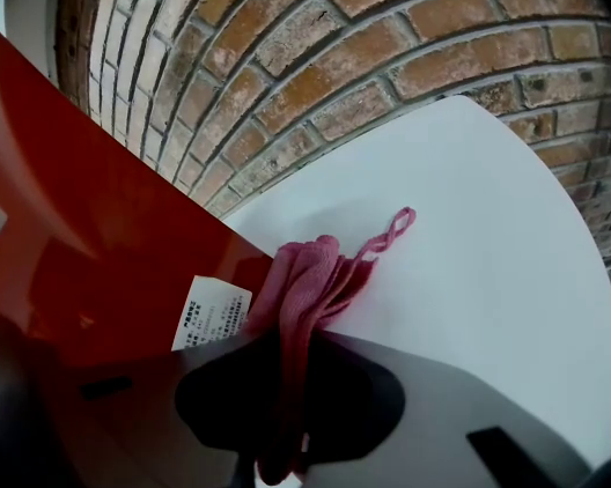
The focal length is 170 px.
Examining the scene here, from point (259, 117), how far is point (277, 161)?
86mm

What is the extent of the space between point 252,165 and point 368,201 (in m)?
0.25

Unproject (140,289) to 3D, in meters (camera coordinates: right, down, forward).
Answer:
(-0.079, 0.022, 0.063)

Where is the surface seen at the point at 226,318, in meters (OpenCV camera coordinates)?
(-0.047, 0.045, 0.095)

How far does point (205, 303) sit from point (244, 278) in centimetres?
3.1

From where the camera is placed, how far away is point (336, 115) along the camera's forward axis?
0.22 m

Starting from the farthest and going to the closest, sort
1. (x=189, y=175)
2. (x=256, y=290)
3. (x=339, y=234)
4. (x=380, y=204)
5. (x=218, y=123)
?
(x=189, y=175), (x=218, y=123), (x=339, y=234), (x=380, y=204), (x=256, y=290)

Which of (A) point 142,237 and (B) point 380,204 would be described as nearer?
(A) point 142,237

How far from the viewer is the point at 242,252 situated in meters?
0.11

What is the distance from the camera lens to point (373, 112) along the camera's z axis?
0.661ft

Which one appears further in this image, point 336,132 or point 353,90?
point 336,132

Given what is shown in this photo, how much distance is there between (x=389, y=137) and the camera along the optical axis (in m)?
0.19

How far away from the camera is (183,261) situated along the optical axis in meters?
0.08

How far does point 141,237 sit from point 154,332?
0.05 m

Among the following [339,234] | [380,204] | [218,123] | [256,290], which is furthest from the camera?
[218,123]

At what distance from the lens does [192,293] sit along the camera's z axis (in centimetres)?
8.3

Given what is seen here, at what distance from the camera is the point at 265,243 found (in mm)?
296

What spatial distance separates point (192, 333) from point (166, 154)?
1.528 feet

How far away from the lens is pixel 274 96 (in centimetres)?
20.8

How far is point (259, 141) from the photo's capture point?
27.7cm

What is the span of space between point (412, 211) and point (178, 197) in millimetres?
178

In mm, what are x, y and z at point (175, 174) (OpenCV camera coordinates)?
(-350, -192, 383)

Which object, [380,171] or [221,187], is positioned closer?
[380,171]
